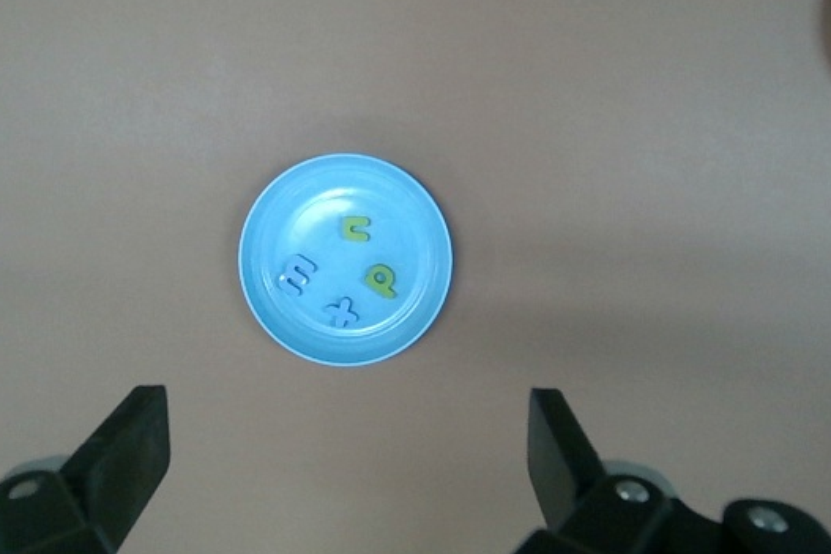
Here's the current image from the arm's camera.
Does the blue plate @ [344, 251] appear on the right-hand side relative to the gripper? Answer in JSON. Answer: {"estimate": false}
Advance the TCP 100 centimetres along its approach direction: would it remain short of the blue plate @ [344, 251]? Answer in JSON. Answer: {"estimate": false}
